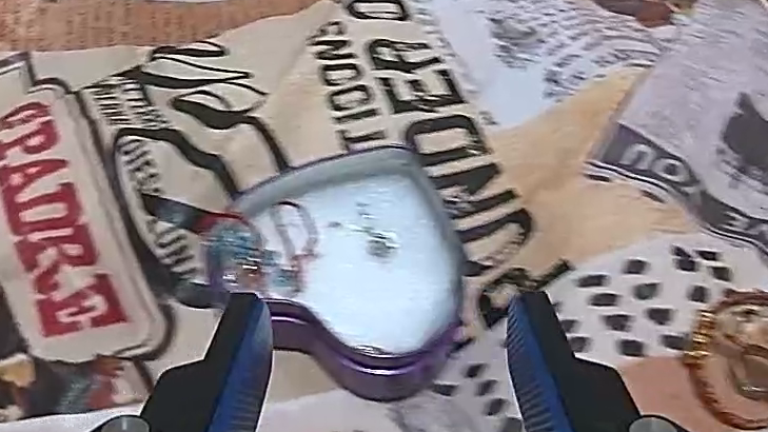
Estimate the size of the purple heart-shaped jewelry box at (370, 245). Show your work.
True size ≈ 9.0 cm
Edge pixels: (284, 348), (428, 177)
Apparent size = sqrt((428 - 284)^2 + (348 - 177)^2) = 224 px
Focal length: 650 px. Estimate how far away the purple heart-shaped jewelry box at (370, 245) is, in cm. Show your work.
Distance = focal length * true size / apparent size = 650 * 9.0 / 224 = 26.1 cm
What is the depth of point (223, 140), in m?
0.305
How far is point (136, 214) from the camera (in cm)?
27.4
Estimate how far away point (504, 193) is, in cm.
30.0
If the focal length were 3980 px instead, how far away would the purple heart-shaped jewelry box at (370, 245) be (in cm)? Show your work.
Distance = focal length * true size / apparent size = 3980 * 9.0 / 224 = 159.9 cm
